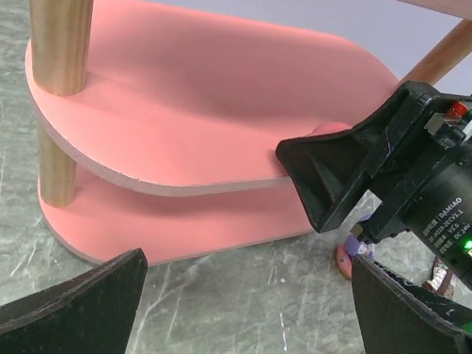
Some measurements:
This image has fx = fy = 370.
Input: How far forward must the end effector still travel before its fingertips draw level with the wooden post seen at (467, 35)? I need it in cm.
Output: 27.4 cm in the pointing direction.
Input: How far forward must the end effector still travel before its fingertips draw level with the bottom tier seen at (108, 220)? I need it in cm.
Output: 15.7 cm in the pointing direction.
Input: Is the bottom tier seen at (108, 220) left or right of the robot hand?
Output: Left, judging by the image.
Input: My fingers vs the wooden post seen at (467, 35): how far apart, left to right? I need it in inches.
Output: Best guess: 7.8 in to the right.
